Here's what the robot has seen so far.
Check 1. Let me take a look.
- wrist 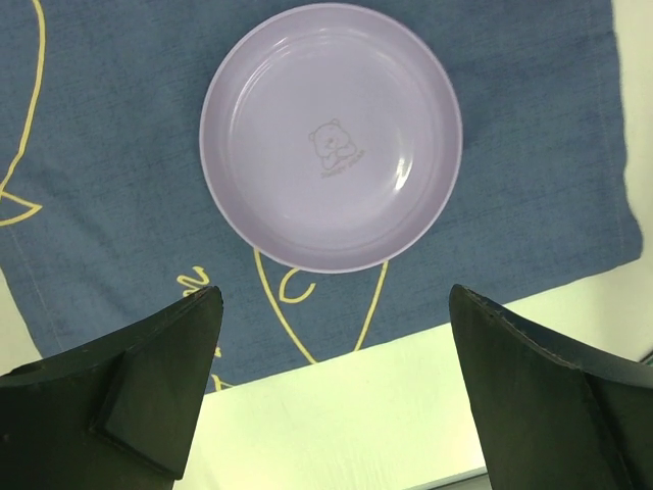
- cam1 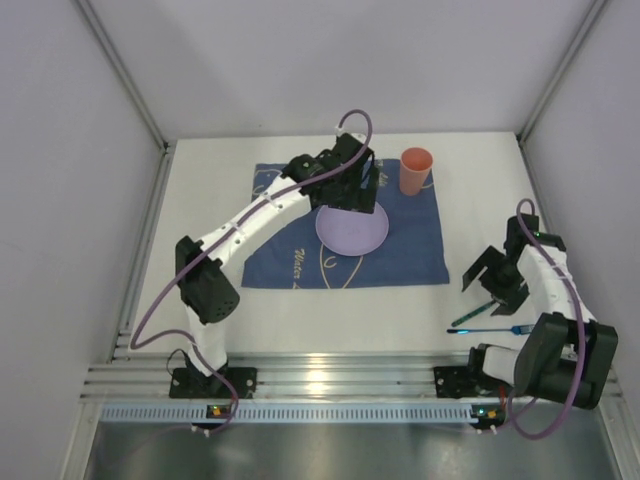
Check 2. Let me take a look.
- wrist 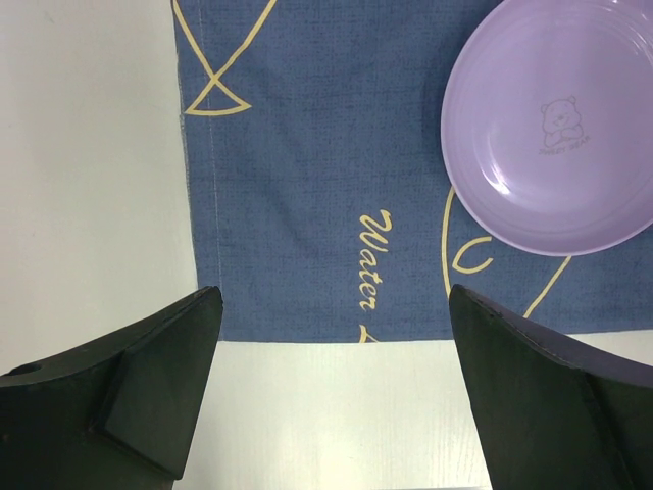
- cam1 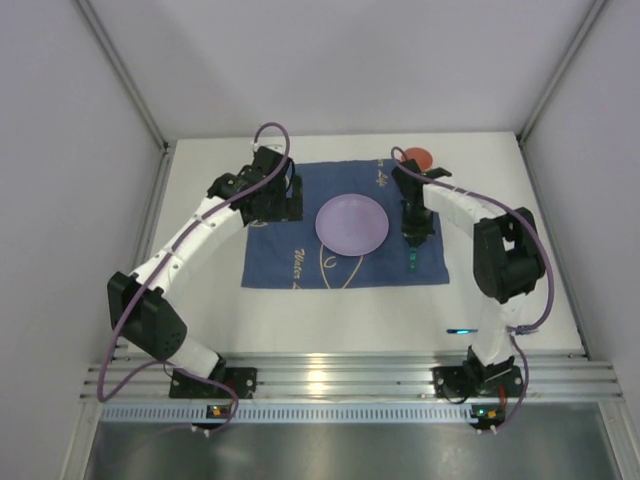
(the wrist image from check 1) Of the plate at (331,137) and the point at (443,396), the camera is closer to the plate at (331,137).
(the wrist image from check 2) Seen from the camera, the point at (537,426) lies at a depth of 3 inches.
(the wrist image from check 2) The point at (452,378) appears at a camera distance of 14 inches.
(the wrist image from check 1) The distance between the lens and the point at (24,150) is 12 inches.
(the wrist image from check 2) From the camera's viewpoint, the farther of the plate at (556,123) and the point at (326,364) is the point at (326,364).
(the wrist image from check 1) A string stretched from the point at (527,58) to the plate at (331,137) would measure 7 inches.
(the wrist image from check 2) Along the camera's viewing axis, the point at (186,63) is 12 inches out.
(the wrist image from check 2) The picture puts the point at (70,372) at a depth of 3 inches.
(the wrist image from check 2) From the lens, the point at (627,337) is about 14 inches away.
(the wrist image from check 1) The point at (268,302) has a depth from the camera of 14 inches.
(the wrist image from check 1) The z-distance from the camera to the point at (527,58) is 13 inches.
